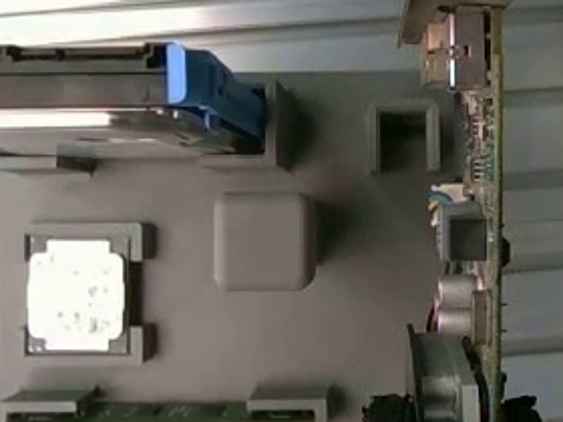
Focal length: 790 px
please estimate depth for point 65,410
~0.366 m
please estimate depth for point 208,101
~0.238 m
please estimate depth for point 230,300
~0.382 m
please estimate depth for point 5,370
~0.394 m
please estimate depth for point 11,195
~0.395 m
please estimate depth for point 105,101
~0.236 m
